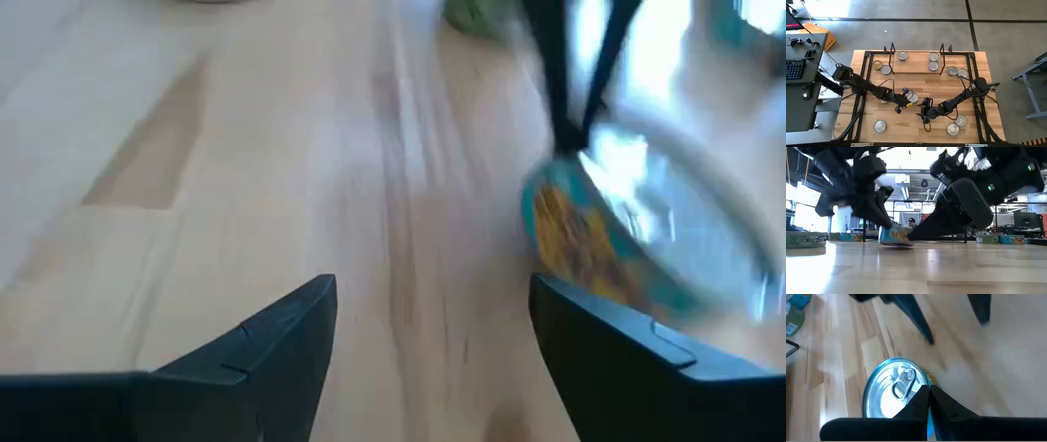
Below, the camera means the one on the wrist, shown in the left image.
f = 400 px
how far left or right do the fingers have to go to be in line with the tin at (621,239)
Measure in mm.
Just about 54 mm to the right.

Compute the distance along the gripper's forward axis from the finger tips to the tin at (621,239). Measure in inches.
Estimated 0.4 in.

